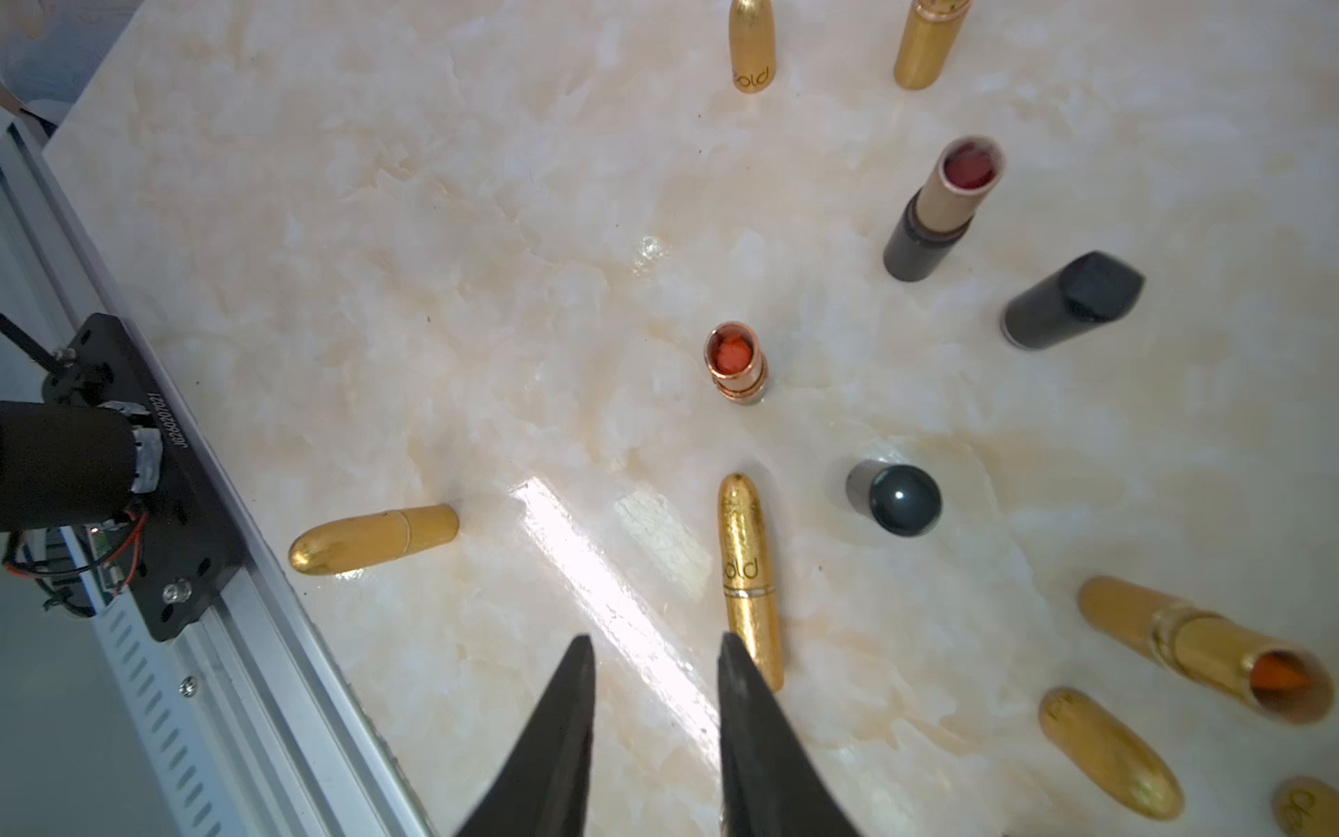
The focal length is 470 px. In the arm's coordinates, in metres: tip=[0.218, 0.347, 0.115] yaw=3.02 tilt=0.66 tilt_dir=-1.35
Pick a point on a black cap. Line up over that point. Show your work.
Black cap: pixel (904, 492)
Where the gripper would land: (718, 574)
Gap right in the image ≈ 0.060 m
Gap up in the image ≈ 0.033 m
Image right, in the arm's axes = (cos(yaw), sin(yaw)) = (cos(3.02), sin(3.02)) = (-0.993, 0.121)
Image up, in the arm's axes = (-sin(yaw), cos(yaw)) = (-0.121, -0.993)
Move = gap right × image right + gap up × image up = 0.060 × (-0.993, 0.121) + 0.033 × (-0.121, -0.993) = (-0.064, -0.026) m
Target = tip + move = (0.218, 0.347) + (-0.064, -0.026) = (0.154, 0.321) m
Distance to move = √((-0.064)² + (-0.026)²) = 0.069 m
Lined up before the move (within 0.02 m)? 0.069 ≥ 0.02, so no
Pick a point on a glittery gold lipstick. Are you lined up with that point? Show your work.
Glittery gold lipstick: pixel (346, 545)
Where the gripper would land: (718, 574)
Gap right in the image ≈ -0.126 m
Gap up in the image ≈ 0.013 m
Image right, in the arm's axes = (cos(yaw), sin(yaw)) = (cos(3.02), sin(3.02)) = (-0.993, 0.121)
Image up, in the arm's axes = (-sin(yaw), cos(yaw)) = (-0.121, -0.993)
Move = gap right × image right + gap up × image up = -0.126 × (-0.993, 0.121) + 0.013 × (-0.121, -0.993) = (0.124, -0.028) m
Target = tip + move = (0.218, 0.347) + (0.124, -0.028) = (0.342, 0.319) m
Distance to move = √(0.124² + (-0.028)²) = 0.127 m
Lined up (within 0.02 m)? 0.127 ≥ 0.02, so no
